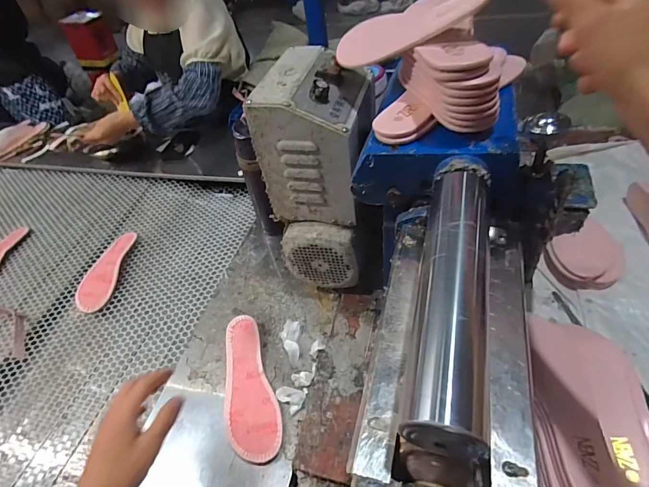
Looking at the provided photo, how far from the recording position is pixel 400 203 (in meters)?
0.452

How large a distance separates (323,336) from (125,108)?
0.932 metres

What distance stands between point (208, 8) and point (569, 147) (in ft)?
3.255

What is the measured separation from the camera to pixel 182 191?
1070 millimetres

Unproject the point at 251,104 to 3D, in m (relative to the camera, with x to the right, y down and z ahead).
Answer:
(-0.094, -0.180, 0.481)

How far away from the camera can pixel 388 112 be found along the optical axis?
0.435 meters

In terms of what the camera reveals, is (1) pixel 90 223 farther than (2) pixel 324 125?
Yes

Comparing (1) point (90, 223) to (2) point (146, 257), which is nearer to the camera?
(2) point (146, 257)

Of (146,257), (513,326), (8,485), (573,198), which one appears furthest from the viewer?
(146,257)

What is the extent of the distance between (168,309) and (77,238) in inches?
15.32

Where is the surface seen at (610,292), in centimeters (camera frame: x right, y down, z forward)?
(47.1, 8.0, 61.4)

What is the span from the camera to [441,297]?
28.6cm

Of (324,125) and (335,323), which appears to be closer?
(324,125)

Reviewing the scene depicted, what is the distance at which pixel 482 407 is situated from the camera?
232 mm

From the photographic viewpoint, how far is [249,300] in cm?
72.9

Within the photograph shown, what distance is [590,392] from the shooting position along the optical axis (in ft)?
1.599

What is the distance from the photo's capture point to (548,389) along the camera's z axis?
1.507 feet

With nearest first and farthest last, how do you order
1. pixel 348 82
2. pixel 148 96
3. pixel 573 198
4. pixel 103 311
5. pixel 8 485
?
pixel 573 198 < pixel 348 82 < pixel 8 485 < pixel 103 311 < pixel 148 96

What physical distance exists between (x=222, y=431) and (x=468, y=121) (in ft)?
1.786

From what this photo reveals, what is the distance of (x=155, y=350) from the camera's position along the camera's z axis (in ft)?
2.372

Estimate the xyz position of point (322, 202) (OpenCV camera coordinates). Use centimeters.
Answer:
(-0.4, -6.3, 57.5)

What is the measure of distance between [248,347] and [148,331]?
0.846 ft

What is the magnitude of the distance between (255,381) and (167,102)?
2.542 feet
